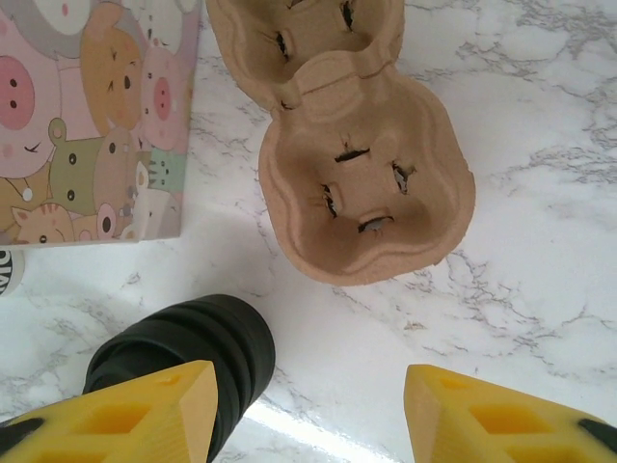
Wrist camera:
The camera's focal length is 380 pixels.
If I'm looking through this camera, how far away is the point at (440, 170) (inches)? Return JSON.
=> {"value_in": 7.6}
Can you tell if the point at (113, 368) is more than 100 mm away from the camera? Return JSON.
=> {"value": true}
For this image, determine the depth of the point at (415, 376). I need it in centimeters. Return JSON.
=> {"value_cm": 8.5}
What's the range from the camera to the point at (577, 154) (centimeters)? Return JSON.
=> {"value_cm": 24.3}
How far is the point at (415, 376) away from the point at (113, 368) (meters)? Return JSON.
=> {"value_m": 0.168}
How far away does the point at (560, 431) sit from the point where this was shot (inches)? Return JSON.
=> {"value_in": 2.4}
